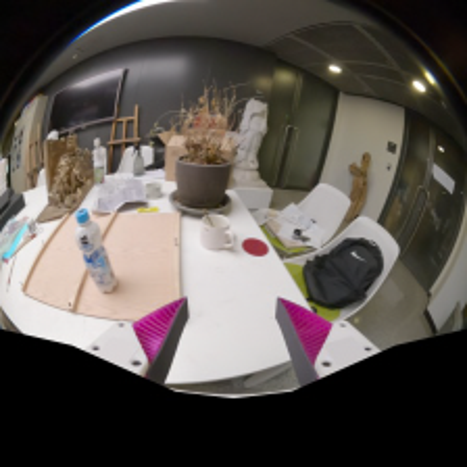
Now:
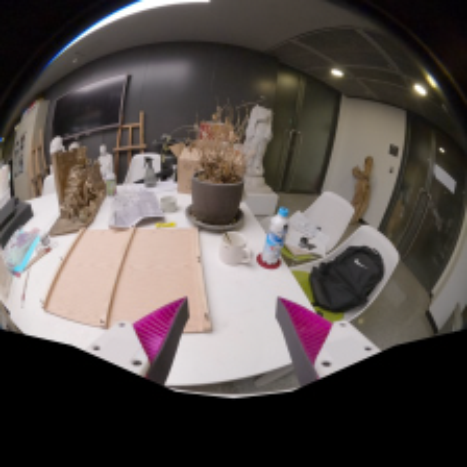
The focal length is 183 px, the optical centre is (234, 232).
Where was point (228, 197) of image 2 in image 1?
[212, 179]
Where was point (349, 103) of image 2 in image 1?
[347, 100]
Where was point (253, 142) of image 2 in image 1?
[247, 136]
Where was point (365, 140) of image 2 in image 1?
[363, 137]
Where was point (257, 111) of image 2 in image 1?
[252, 105]
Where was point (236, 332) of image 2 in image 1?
[212, 324]
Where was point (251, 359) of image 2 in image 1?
[227, 358]
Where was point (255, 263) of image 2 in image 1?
[240, 249]
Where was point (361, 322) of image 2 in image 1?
[358, 320]
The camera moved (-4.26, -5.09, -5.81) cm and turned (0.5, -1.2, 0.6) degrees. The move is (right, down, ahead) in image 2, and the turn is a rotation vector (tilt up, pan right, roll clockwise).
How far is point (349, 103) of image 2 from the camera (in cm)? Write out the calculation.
Match in image 1: (347, 100)
Lens distortion: too large to triangulate
Estimated depth ≈ 249.2 cm
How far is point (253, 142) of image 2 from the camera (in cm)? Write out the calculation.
Match in image 1: (247, 136)
Lens distortion: too large to triangulate
Estimated depth ≈ 224.9 cm
